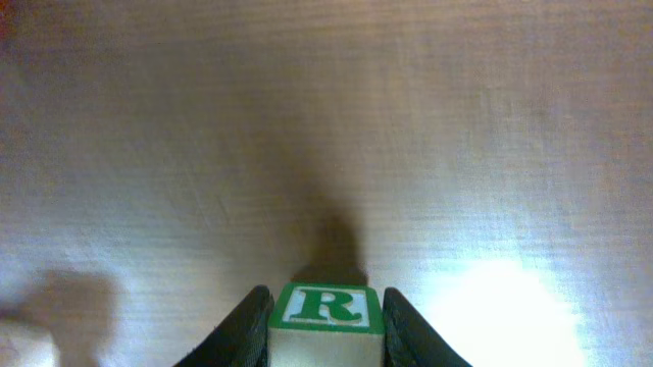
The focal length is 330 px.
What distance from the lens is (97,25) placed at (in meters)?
0.096

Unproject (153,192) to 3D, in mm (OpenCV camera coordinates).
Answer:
(-55, 3, 107)

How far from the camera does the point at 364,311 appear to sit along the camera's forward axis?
3.38 inches

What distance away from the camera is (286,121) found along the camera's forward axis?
101mm

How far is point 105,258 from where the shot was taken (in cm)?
11.2

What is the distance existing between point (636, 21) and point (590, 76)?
0.018 meters

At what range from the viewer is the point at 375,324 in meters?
0.080

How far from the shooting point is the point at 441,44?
0.312 feet

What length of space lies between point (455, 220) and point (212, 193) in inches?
3.10

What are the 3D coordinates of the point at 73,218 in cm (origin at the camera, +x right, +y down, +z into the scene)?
(-8.3, 1.2, 10.9)

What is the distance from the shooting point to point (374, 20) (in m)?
0.094

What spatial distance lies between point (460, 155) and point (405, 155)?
0.056ft

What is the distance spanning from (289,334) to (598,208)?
0.104m

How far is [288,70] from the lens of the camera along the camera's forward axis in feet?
0.320

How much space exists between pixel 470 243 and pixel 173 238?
98 millimetres

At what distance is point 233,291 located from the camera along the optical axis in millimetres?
114

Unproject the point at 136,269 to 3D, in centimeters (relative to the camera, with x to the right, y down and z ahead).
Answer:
(-6.4, 3.0, 11.3)
